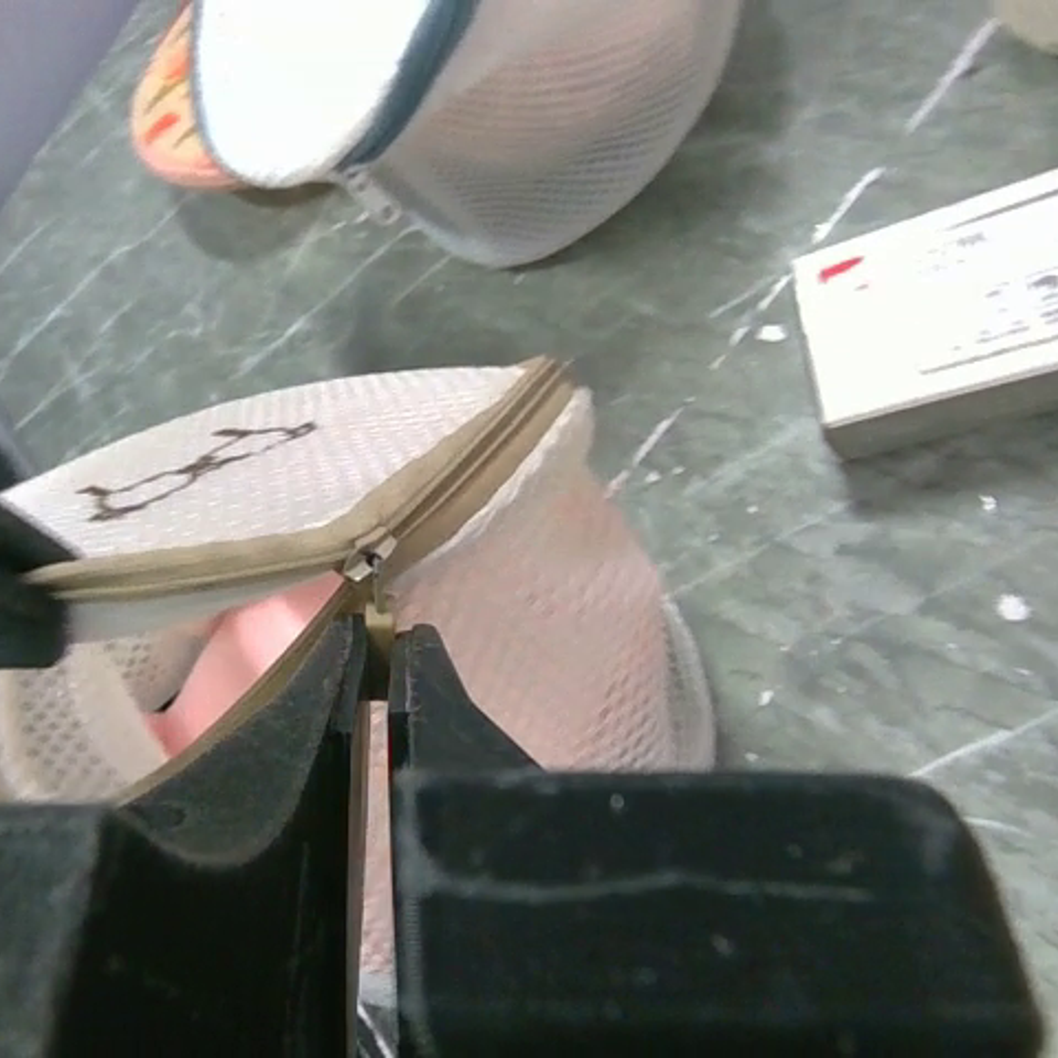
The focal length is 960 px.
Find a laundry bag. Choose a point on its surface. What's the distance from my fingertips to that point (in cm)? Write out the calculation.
Where the fingertips would meet: at (390, 645), depth ≈ 14.9 cm
Laundry bag: at (490, 115), depth ≈ 30.2 cm
Forward = object depth - fingertip depth = 30.2 - 14.9 = 15.3 cm
Right of the fingertips ≈ 2.6 cm
Down from the fingertips ≈ -14.8 cm
Straight-line distance = sqrt(forward^2 + right^2 + down^2) = sqrt(15.3^2 + 2.6^2 + (-14.8)^2) = 21.4 cm
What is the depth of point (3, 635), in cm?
13.4
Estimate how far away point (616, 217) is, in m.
0.36
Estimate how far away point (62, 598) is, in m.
0.14
